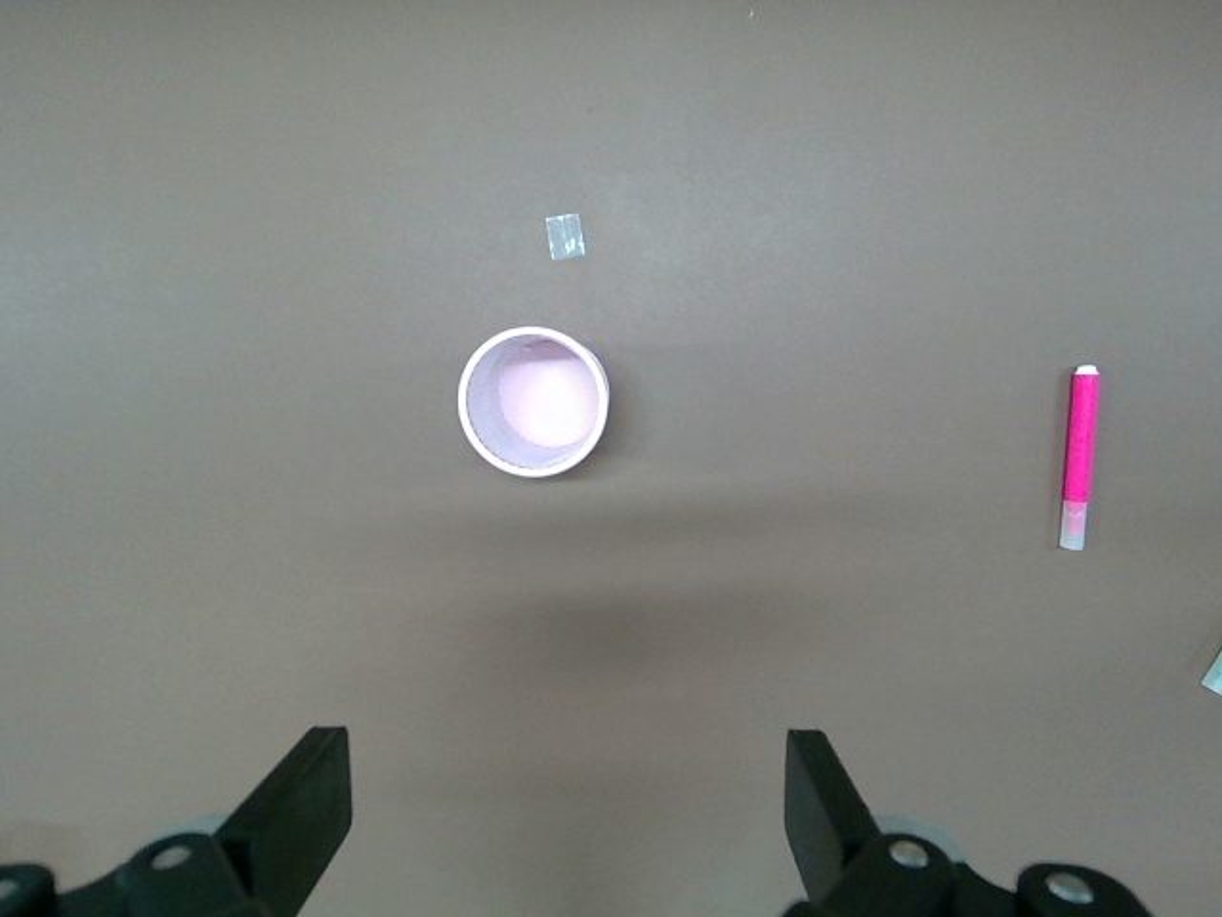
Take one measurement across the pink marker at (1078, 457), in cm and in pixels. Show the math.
Actual size ~ 13.3 cm
Edges: (1071, 549), (1087, 364)
Size in pixels = sqrt((1087 - 1071)**2 + (549 - 364)**2) = 186 px
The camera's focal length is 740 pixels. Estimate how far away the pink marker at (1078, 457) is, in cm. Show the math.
Distance = focal length * actual size / size in pixels = 740 * 13.3 / 186 = 52.9 cm
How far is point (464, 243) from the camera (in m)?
0.510
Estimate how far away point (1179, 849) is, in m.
0.570
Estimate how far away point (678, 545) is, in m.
0.544
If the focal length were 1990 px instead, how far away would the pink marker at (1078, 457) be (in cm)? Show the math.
Distance = focal length * actual size / size in pixels = 1990 * 13.3 / 186 = 142.3 cm
